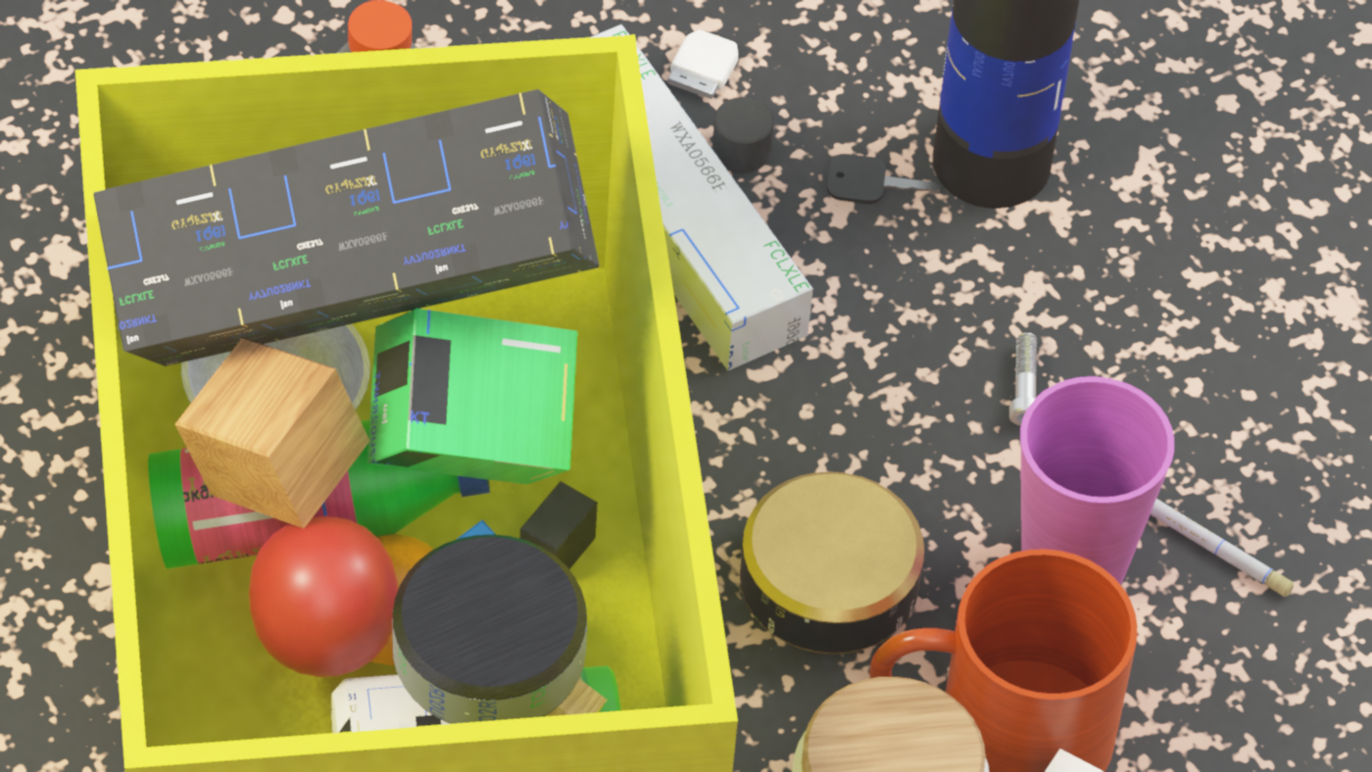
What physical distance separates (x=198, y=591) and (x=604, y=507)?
197 millimetres

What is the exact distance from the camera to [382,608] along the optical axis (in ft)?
7.855

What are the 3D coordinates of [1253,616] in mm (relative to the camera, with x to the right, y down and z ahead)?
(268, 109, 2533)

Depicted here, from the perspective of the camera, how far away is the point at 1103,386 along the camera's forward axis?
2485 millimetres

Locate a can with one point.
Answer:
(831, 562)

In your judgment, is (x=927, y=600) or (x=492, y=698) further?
(x=927, y=600)

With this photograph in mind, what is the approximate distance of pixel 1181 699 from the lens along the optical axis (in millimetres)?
2504

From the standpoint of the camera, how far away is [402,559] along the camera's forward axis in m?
2.453

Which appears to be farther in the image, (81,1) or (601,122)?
(81,1)

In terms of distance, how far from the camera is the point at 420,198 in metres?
2.368

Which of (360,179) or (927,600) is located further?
(927,600)

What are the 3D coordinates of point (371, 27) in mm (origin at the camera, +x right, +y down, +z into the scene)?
(-149, -170, 2545)

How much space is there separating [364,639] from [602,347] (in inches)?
10.62

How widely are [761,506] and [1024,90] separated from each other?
9.85 inches

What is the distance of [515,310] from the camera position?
2614mm

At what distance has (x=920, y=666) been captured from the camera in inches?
98.71

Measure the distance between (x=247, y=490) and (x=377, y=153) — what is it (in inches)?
6.44

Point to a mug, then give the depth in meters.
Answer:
(1035, 658), 2.505 meters

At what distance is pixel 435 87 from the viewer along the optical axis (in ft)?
8.210
